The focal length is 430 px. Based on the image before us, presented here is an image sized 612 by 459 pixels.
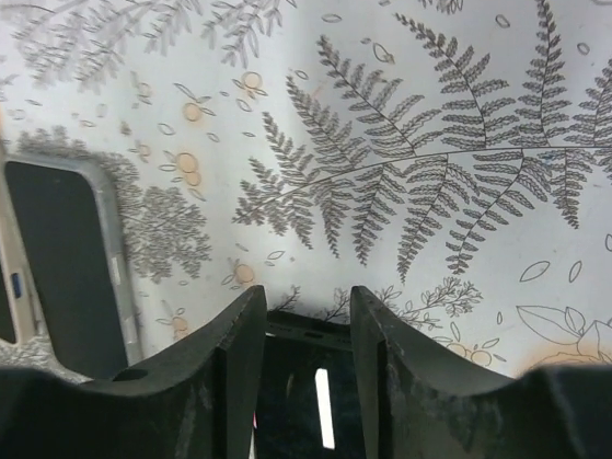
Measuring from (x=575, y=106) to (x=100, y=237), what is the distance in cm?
22.0

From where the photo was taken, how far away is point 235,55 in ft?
0.578

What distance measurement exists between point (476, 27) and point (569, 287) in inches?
3.91

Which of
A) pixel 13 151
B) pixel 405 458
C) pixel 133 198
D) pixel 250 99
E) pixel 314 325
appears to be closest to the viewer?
pixel 405 458

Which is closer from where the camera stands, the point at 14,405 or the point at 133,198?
the point at 14,405

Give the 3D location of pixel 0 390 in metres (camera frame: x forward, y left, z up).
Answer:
(0.033, 0.024, -0.012)

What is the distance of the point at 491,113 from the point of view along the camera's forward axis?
148mm

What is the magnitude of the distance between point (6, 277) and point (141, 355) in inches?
3.96

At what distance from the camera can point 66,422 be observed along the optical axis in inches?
1.38

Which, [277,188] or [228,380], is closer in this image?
[228,380]

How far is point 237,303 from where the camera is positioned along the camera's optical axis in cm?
12.3

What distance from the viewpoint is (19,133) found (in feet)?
0.785

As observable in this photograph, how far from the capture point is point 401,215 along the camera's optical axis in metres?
0.173

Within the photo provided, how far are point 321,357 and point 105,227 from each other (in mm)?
130

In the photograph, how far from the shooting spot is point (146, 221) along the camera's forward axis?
8.93 inches

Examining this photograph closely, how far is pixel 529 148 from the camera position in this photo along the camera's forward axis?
14.8 centimetres

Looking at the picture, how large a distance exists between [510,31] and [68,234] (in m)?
0.230

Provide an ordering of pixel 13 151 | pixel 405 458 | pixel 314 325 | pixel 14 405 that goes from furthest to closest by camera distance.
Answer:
pixel 13 151 > pixel 314 325 > pixel 405 458 > pixel 14 405

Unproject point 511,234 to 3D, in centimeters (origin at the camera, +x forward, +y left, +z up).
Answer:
(16.0, -7.7, -0.2)

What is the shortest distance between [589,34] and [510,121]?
1.27 inches

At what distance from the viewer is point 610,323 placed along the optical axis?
157 mm

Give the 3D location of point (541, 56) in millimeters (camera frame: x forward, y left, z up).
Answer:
(138, -76, 56)

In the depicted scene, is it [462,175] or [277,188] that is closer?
[462,175]
